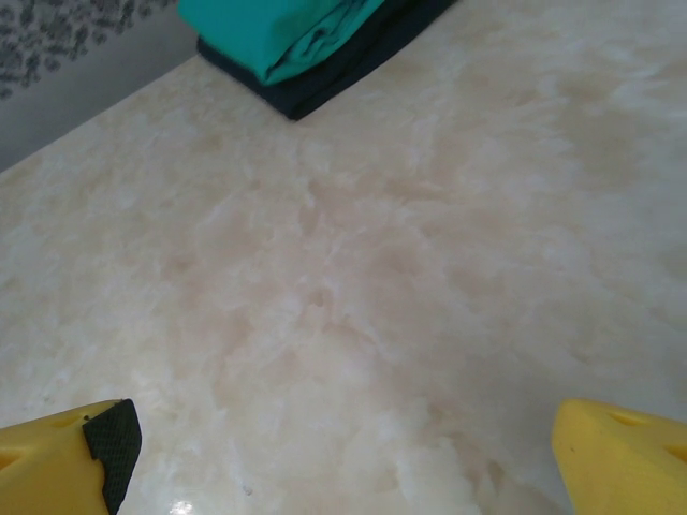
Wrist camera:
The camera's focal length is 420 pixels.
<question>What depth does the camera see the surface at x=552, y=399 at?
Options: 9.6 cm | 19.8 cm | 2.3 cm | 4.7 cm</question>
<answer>19.8 cm</answer>
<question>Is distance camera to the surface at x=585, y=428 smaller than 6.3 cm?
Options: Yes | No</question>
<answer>No</answer>
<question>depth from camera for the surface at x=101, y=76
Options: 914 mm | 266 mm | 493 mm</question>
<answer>493 mm</answer>
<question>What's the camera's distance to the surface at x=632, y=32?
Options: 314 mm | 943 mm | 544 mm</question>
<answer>314 mm</answer>
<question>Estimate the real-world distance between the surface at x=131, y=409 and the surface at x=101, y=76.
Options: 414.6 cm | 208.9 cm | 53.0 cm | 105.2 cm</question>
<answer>53.0 cm</answer>
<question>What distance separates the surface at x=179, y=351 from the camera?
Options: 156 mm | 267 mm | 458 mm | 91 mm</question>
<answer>267 mm</answer>
